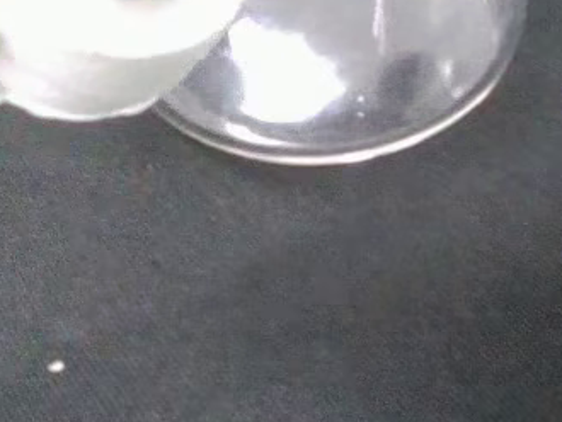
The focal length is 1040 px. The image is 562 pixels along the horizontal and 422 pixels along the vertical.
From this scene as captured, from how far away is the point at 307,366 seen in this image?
12.9 cm

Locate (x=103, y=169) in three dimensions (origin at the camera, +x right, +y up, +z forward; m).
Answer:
(-0.026, 0.006, 0.156)

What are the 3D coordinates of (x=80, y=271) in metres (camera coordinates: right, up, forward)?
(-0.026, -0.008, 0.142)

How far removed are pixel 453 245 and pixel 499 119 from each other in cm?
2.9

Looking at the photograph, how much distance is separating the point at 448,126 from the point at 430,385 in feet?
0.166

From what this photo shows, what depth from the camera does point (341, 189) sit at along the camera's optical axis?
15.2cm

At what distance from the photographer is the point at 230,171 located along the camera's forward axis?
0.155 meters

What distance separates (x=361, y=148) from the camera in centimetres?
16.1

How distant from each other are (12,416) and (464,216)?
6.6 cm

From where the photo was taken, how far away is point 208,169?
0.511ft

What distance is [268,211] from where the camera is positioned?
0.488 feet

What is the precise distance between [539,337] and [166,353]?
0.155 feet

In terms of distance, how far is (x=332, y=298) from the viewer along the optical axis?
0.136 m

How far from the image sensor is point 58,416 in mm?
125

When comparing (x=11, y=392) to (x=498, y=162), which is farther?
(x=498, y=162)

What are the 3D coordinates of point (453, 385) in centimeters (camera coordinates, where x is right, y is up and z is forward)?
(2.1, -2.1, 12.5)

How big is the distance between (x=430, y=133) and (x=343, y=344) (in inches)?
1.80

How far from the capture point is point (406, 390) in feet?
0.411
